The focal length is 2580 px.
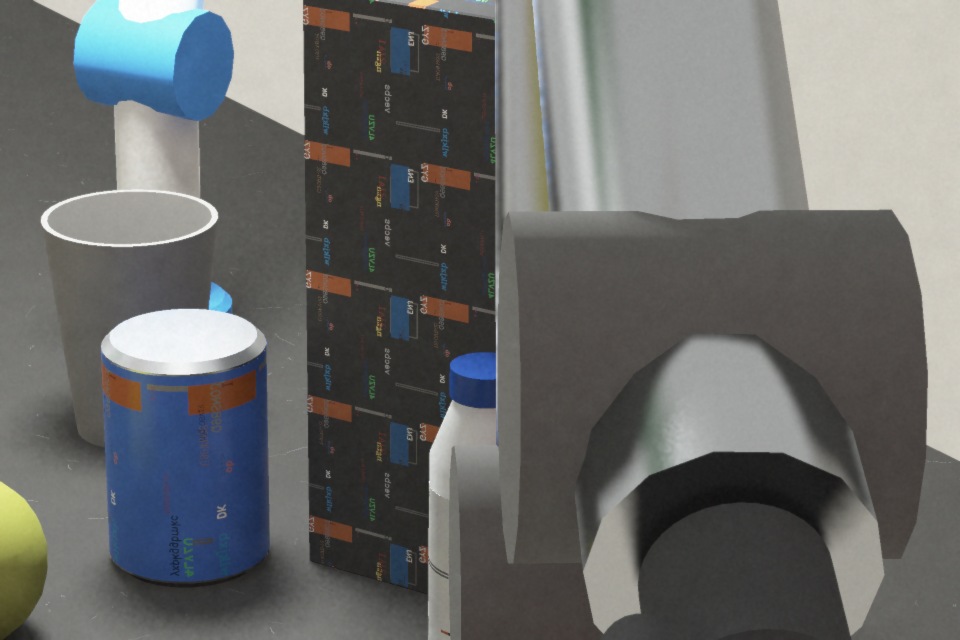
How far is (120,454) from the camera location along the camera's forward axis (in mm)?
1153

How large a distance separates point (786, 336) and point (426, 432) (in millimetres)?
588

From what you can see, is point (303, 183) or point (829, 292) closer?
point (829, 292)

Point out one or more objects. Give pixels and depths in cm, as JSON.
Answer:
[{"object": "can", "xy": [186, 446], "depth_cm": 113.9}]

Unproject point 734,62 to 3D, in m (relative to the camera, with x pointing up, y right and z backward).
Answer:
(0.061, 0.060, -0.613)

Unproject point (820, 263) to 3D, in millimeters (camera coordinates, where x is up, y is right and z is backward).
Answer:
(12, 75, -567)

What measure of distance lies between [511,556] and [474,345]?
1.725 ft

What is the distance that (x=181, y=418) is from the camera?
1.13 m

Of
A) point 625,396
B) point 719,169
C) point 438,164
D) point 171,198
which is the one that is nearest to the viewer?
point 625,396

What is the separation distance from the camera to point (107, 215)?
133.4 centimetres

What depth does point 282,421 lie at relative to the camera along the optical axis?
1346 mm

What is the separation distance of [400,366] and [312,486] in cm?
8.4

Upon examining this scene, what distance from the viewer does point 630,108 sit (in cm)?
60.4

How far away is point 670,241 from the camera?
570mm

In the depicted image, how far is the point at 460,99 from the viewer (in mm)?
1073

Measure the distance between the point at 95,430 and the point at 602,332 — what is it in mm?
789

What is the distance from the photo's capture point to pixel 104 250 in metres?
1.26

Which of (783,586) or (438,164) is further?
(438,164)
